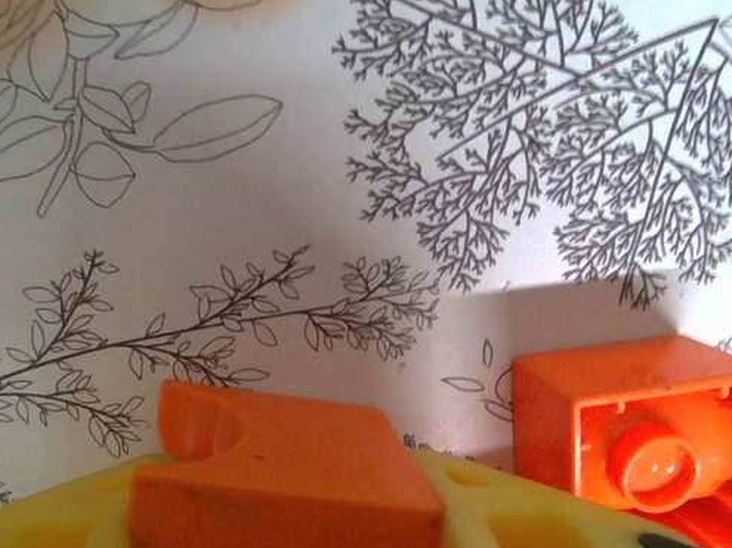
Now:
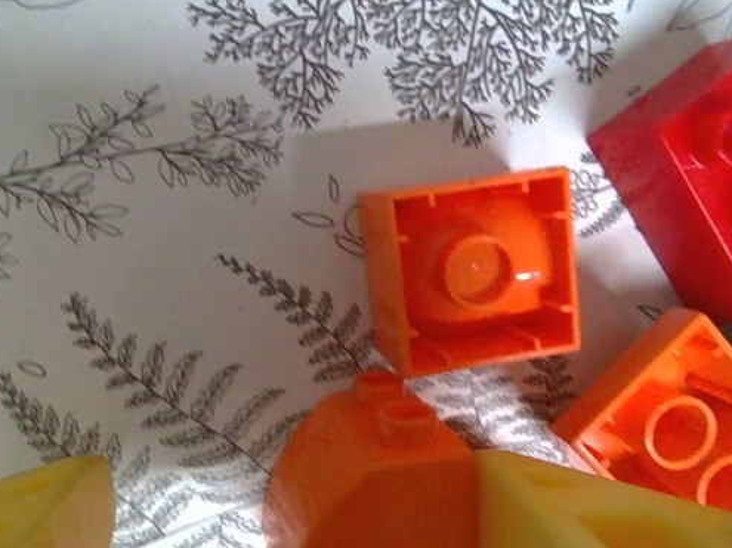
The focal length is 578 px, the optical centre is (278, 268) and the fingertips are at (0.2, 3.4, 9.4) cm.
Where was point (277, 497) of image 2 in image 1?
out of view
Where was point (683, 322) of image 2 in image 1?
out of view
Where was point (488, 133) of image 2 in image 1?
[659, 295]
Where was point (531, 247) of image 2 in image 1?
[716, 442]
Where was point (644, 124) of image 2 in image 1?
out of view
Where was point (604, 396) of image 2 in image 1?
out of view
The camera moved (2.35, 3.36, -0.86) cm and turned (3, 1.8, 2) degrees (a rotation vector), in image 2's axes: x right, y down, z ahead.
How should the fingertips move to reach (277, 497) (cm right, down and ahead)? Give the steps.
Match in image 1: out of view, so can't triangulate
Depth by eye ≈ 10.6 cm
Right of the camera = (x - centre x) * depth / focal length = (277 - 278) * 10.6 / 578 = 0.0 cm
Down from the camera = (y - centre y) * depth / focal length = (497 - 268) * 10.6 / 578 = 4.2 cm
From the fingertips = (right, down, depth) - fingertips = (0.0, 4.2, 10.6) - (0.2, 3.4, 9.4) = (-0.2, 0.8, 1.2) cm
Between the fingers? maybe
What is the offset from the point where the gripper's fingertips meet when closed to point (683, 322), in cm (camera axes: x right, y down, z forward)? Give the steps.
Match in image 1: out of view, so can't triangulate
Depth by eye ≈ 9.7 cm
Right of the camera = (x - centre x) * depth / focal length = (683 - 278) * 9.7 / 578 = 6.8 cm
Down from the camera = (y - centre y) * depth / focal length = (322 - 268) * 9.7 / 578 = 0.9 cm
From the fingertips = (right, down, depth) - fingertips = (6.8, 0.9, 9.7) - (0.2, 3.4, 9.4) = (6.6, -2.5, 0.3) cm
Between the fingers? no
